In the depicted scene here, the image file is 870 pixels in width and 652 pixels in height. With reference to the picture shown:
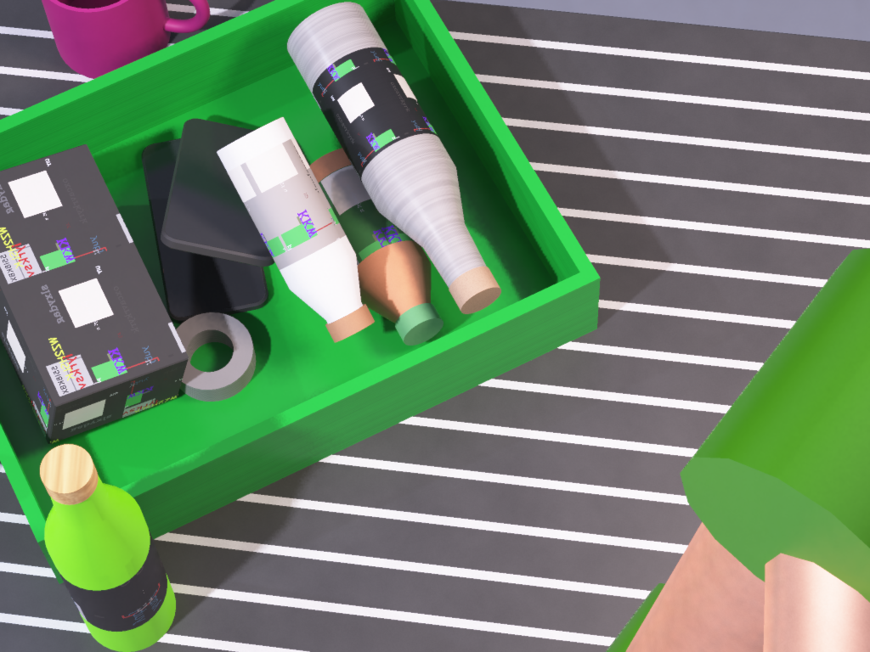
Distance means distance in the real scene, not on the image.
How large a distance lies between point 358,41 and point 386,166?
0.096 metres

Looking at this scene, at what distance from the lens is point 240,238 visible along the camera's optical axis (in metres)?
1.525

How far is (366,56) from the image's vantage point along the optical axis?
61.17 inches

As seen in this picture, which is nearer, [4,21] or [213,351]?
[213,351]

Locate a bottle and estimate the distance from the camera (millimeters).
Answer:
[104,553], 1351 millimeters

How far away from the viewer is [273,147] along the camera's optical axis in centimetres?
148.5

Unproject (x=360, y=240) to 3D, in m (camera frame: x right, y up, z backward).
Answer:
(-0.050, 0.057, -1.551)

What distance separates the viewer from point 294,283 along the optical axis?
4.917ft

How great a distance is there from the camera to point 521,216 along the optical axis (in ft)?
5.239

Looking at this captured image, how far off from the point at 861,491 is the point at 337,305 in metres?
0.695

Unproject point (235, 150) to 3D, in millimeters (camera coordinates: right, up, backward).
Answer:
(-128, 113, -1485)

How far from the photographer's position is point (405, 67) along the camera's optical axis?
1.675 m

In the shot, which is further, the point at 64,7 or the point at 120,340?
the point at 64,7

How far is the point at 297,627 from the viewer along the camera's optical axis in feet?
4.884

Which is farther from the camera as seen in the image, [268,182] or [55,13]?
[55,13]

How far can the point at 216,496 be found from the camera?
4.953 ft

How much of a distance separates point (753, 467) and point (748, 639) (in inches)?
8.74

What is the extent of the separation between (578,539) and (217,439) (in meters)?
0.251
